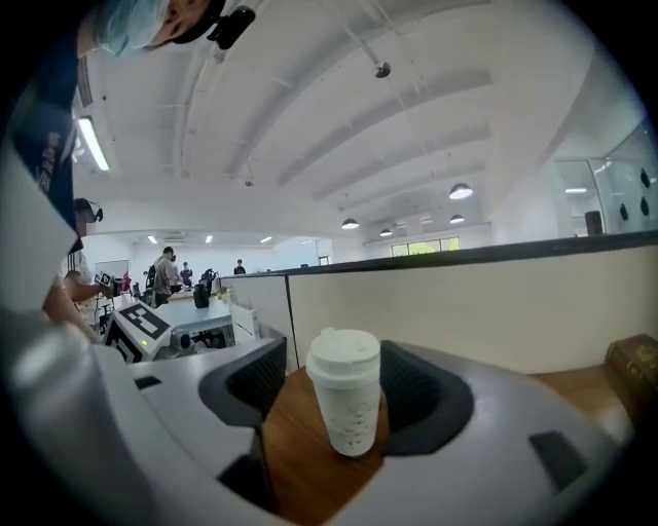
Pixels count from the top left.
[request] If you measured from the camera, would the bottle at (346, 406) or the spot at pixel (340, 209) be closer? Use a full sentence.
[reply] Of the spot at pixel (340, 209) and the bottle at (346, 406), the one nearer the lens is the bottle at (346, 406).
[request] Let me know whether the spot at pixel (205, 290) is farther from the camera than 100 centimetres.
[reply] yes
